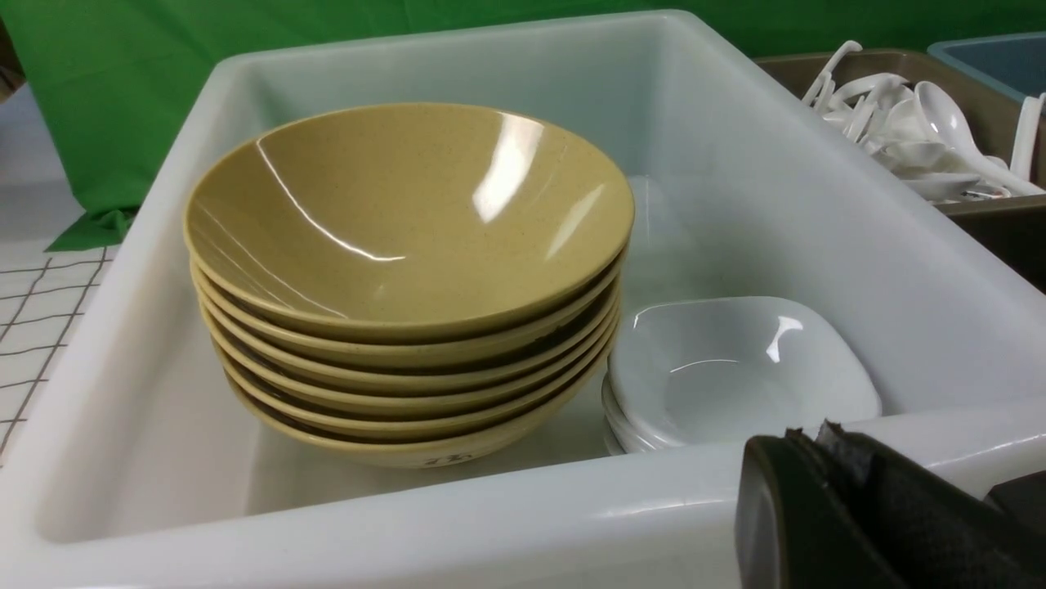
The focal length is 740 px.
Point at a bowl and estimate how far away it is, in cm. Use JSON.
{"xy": [401, 223], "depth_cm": 46.0}
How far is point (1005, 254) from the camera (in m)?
0.527
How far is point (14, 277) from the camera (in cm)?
64.8
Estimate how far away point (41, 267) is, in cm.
66.1
